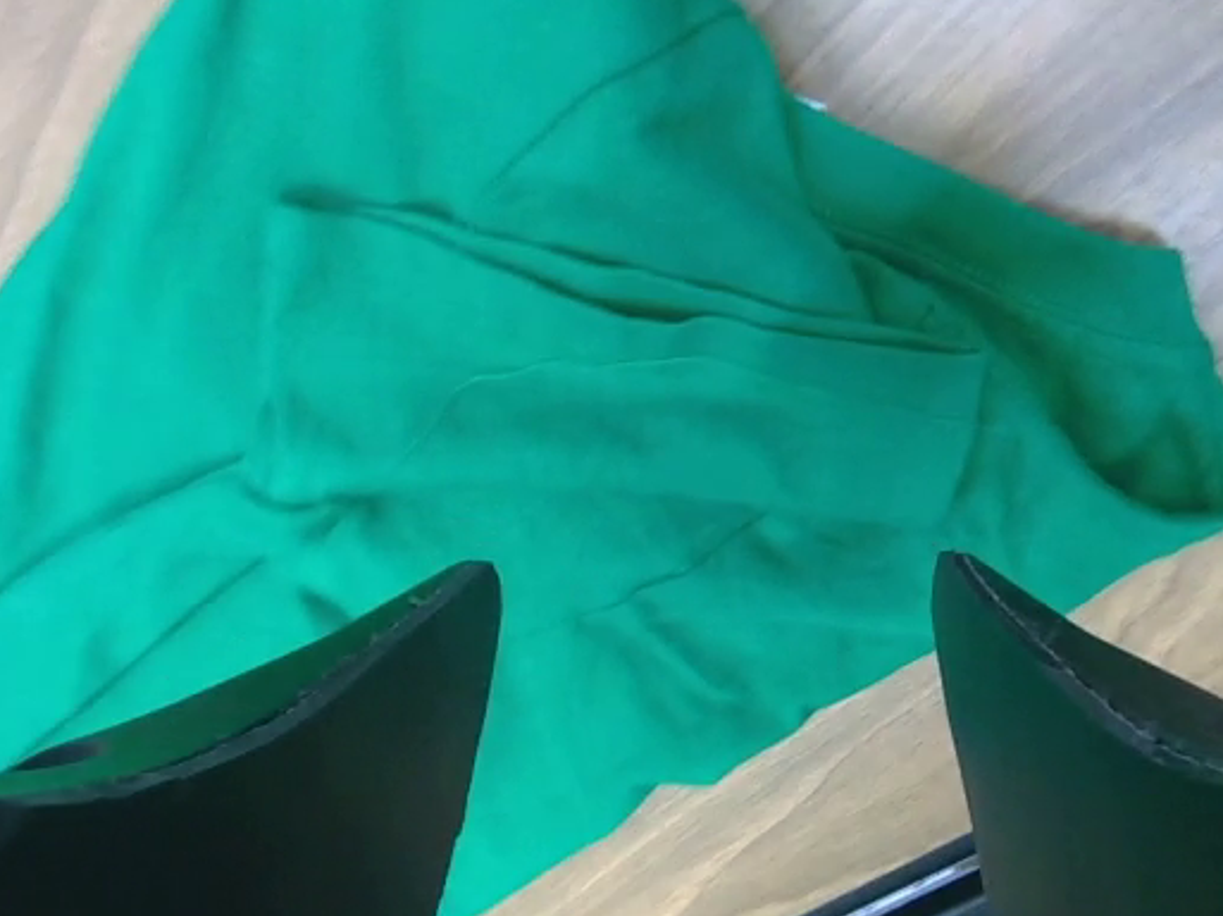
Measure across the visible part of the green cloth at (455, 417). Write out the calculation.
True span ≈ 24.9 cm
Endpoints: (73, 191), (886, 672)
Apparent span = sqrt((886 - 73)^2 + (672 - 191)^2) = 945 px
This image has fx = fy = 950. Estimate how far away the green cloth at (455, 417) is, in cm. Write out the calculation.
Depth = focal length * true span / apparent span = 950 * 24.9 / 945 = 25.0 cm
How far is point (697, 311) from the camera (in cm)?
22.3
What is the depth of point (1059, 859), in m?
0.092
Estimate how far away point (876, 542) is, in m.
0.234
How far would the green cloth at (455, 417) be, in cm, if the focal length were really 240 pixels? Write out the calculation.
Depth = focal length * true span / apparent span = 240 * 24.9 / 945 = 6.3 cm
